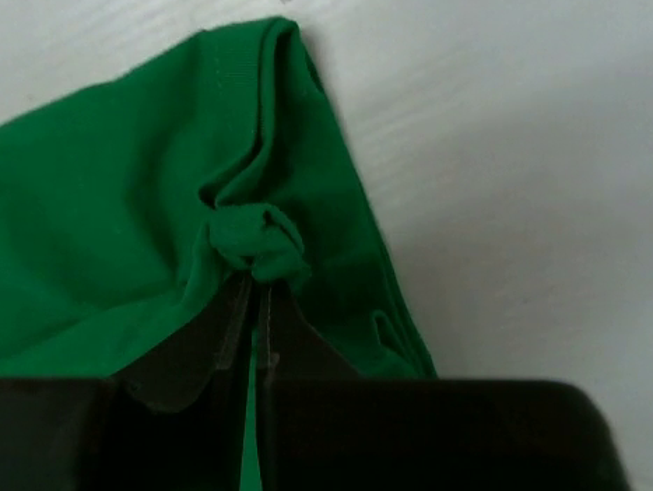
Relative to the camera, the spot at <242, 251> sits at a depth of 14.4 cm.
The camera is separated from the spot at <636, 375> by 17.0 cm.
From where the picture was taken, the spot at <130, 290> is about 17.4 cm away.
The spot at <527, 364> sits 17.3 cm from the camera.
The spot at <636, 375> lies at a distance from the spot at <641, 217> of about 4.8 cm.
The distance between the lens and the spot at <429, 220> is 16.3 cm.
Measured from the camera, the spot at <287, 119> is 15.5 cm away.
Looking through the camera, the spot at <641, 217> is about 15.6 cm away.
